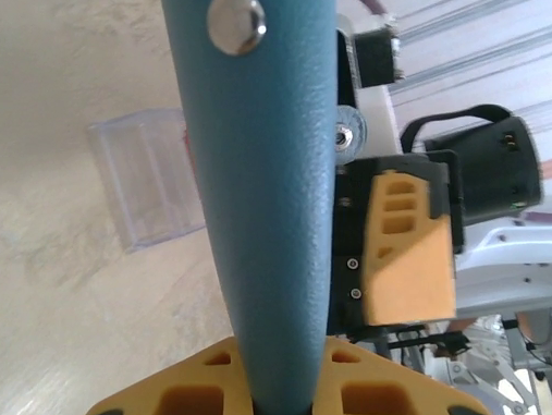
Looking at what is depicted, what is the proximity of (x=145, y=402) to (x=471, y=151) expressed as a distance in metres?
0.24

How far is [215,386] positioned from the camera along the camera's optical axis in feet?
0.24

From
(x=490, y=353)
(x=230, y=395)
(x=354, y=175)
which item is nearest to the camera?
(x=230, y=395)

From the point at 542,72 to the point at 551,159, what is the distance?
0.15 meters

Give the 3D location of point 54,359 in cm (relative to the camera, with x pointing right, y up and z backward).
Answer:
(-13.6, -9.3, -26.0)

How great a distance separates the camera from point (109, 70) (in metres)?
0.37

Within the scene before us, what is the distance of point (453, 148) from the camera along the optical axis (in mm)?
254

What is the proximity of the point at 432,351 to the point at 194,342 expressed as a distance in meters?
1.28

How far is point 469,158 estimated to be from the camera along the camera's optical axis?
9.77 inches

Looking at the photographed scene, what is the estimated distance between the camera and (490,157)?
244 millimetres

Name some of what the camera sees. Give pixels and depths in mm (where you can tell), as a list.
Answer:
- metal snap stud [236, 22]: 43 mm
- clear plastic case [146, 178]

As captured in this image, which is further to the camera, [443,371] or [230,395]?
[443,371]

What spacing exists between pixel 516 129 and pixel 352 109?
0.406ft

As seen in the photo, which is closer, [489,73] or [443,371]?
[489,73]

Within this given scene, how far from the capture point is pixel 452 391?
67 millimetres

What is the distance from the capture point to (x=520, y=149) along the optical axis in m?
0.24

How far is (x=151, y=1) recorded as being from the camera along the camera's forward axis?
45.7 cm

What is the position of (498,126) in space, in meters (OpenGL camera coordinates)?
(0.134, 0.048, -0.252)
